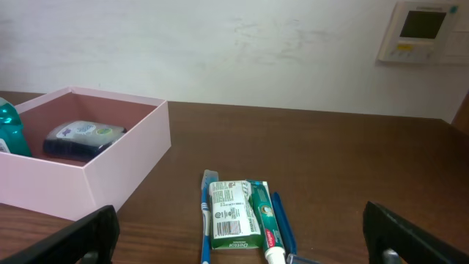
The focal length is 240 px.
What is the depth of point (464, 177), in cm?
41.0
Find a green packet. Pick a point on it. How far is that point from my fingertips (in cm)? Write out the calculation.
Where the fingertips would meet: pixel (232, 218), depth ≈ 9.5 cm
Green packet: pixel (235, 232), depth ≈ 25.3 cm
Forward = object depth − fingertip depth = 25.3 − 9.5 = 15.8 cm
Right of the fingertips ≈ 0.3 cm
Down from the fingertips ≈ 7.3 cm
Straight-line distance = √(forward² + right² + down²) = √(15.8² + 0.3² + 7.3²) = 17.4 cm
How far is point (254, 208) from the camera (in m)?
0.298
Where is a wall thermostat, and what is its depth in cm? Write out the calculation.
Position in the image: (422, 20)
Edge pixels: (387, 31), (449, 34)
Size in the image = √((449 − 387)² + (34 − 31)²) = 62 px
Real size ≈ 14.0 cm
Distance from the camera = focal length × real size ÷ size in the image = 240 × 14.0 ÷ 62 = 54.2 cm
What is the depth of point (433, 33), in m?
0.529
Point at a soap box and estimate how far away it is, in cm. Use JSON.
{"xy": [54, 186], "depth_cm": 25.8}
